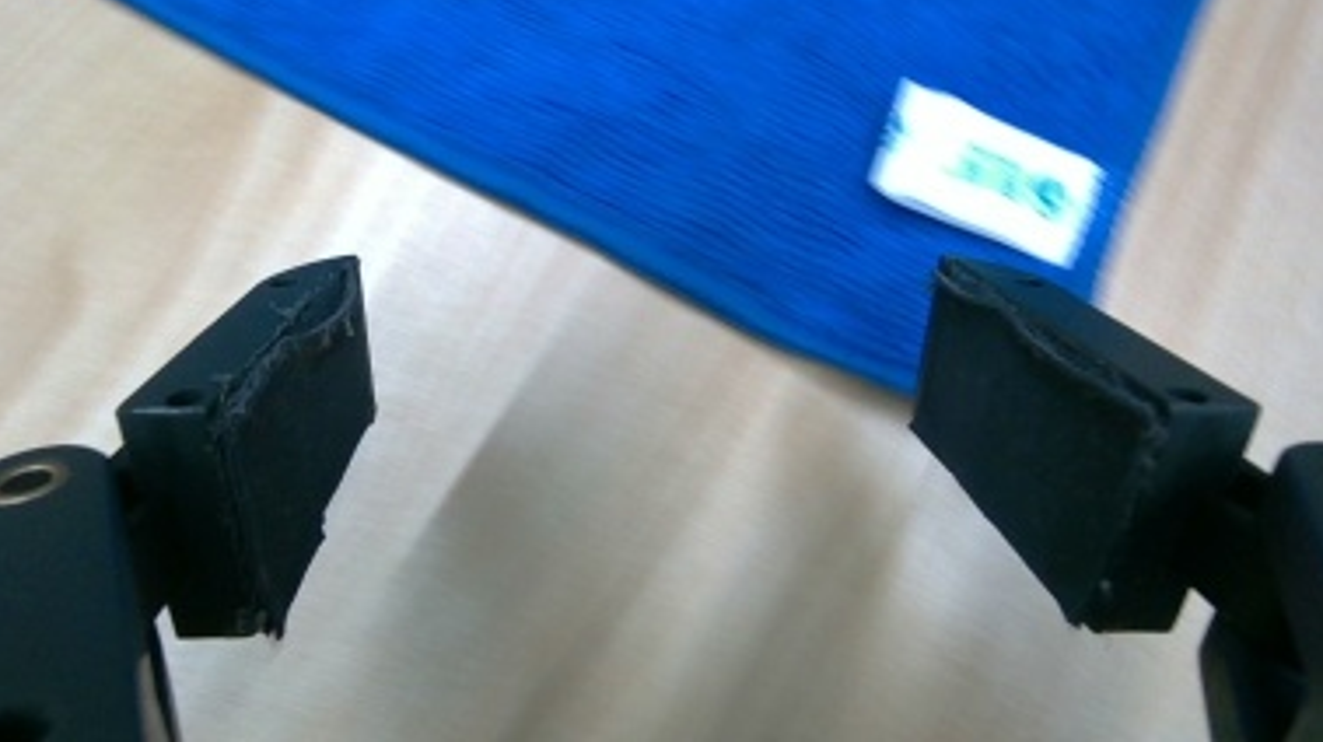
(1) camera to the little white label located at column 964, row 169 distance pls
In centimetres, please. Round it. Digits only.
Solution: 13
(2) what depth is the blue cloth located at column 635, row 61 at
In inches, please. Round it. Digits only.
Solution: 6
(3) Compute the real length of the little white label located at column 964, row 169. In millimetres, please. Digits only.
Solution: 36
